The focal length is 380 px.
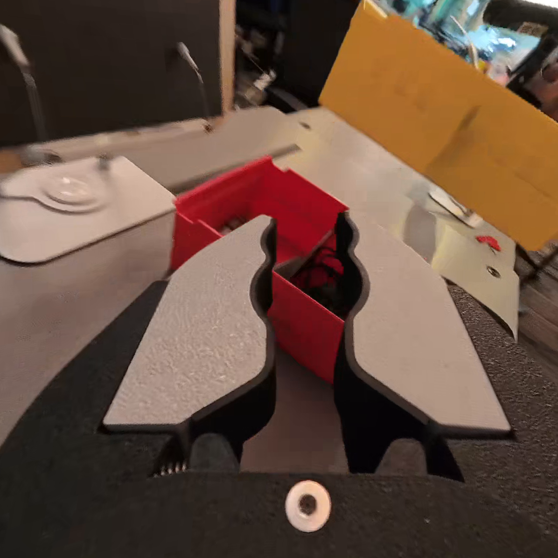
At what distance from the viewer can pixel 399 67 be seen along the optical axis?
336 mm

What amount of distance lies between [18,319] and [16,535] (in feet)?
1.219

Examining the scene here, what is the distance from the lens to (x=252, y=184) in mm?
551

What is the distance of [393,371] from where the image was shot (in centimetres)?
7.2

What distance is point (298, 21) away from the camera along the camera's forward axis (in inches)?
53.24

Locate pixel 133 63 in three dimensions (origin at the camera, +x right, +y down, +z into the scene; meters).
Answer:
(-0.140, -0.212, 0.362)

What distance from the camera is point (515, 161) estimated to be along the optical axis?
322 millimetres

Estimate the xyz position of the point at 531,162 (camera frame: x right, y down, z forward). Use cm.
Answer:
(23.3, -10.8, 31.6)

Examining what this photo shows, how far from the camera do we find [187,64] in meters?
0.414

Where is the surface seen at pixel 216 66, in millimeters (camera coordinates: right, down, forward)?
(-75, -267, 455)

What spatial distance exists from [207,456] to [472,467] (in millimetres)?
41

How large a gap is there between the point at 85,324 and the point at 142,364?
1.153ft

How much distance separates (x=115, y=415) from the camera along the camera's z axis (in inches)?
2.72

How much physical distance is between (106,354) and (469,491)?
0.067 meters

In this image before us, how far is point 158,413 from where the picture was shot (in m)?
0.069

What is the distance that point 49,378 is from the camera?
1.137 ft
